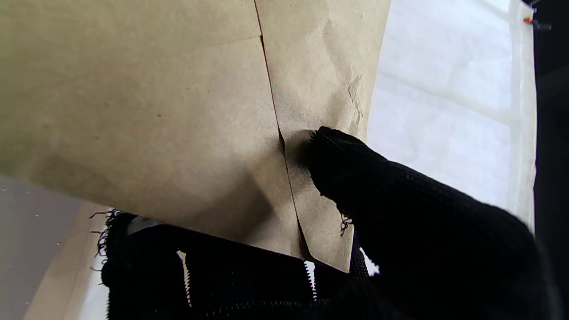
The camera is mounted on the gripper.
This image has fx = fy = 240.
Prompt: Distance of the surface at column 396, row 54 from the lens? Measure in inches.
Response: That's 27.8in.

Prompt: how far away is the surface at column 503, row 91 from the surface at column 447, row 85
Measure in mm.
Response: ~219mm

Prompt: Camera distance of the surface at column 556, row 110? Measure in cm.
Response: The surface at column 556, row 110 sits about 80.2cm away.

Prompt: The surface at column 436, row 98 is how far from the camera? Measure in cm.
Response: It's about 69.8cm away.

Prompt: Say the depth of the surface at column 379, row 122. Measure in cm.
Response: That's 63.2cm.

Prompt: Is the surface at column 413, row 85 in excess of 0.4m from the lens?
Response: Yes

